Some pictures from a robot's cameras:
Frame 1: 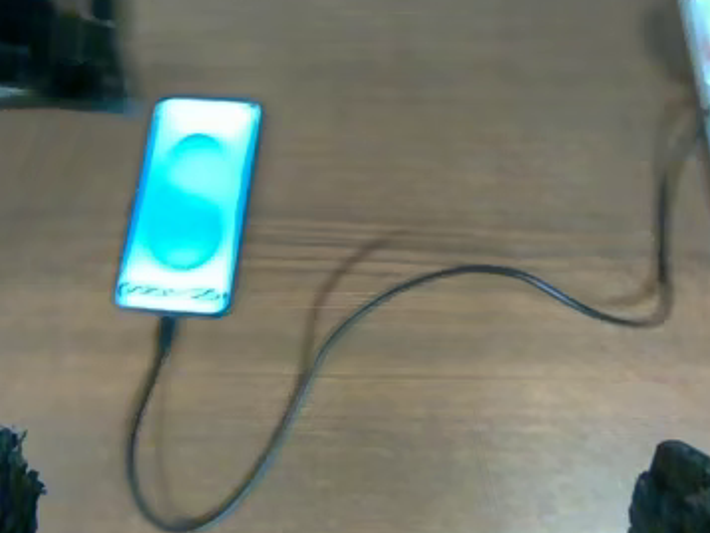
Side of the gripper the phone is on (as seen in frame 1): left
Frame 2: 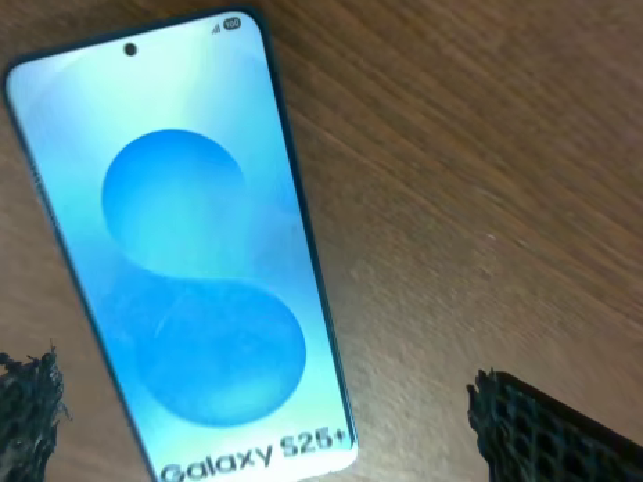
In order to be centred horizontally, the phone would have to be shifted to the right.
